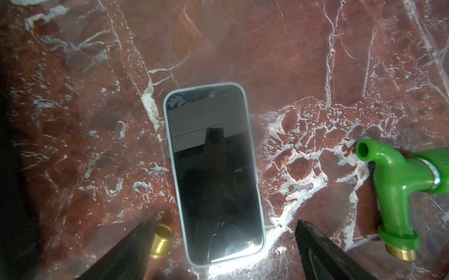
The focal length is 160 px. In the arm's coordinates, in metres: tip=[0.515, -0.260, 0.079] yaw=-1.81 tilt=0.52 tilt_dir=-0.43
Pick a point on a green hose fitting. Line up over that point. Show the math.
Green hose fitting: at (403, 182)
Spot straight below the gripper: (218, 200)
Error right in the image ≈ 0.164 m
Error up in the image ≈ 0.015 m
Image right, in the arm's axes = (cos(yaw), sin(yaw)) = (cos(-1.81), sin(-1.81)) = (-0.237, -0.972)
Image up, in the arm's axes = (-sin(yaw), cos(yaw)) = (0.972, -0.237)
Move = error right × image right + error up × image up = 0.164 × (-0.237, -0.972) + 0.015 × (0.972, -0.237) = (-0.024, -0.163) m
New position = tip + move = (0.515, -0.260) + (-0.024, -0.163) = (0.491, -0.423) m
Length of the move = √((-0.024)² + (-0.163)²) = 0.165 m
Lined up before moving (within 0.02 m)? 0.165 ≥ 0.02, so no
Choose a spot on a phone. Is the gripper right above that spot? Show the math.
Phone: at (211, 146)
Spot straight below the gripper: (218, 200)
Error right in the image ≈ -0.007 m
Error up in the image ≈ 0.047 m
Image right, in the arm's axes = (cos(yaw), sin(yaw)) = (cos(-1.81), sin(-1.81)) = (-0.237, -0.972)
Image up, in the arm's axes = (-sin(yaw), cos(yaw)) = (0.972, -0.237)
Move = error right × image right + error up × image up = -0.007 × (-0.237, -0.972) + 0.047 × (0.972, -0.237) = (0.047, -0.004) m
New position = tip + move = (0.515, -0.260) + (0.047, -0.004) = (0.562, -0.264) m
Length of the move = √(0.047² + (-0.004)²) = 0.047 m
Lined up (within 0.02 m)? 0.047 ≥ 0.02, so no
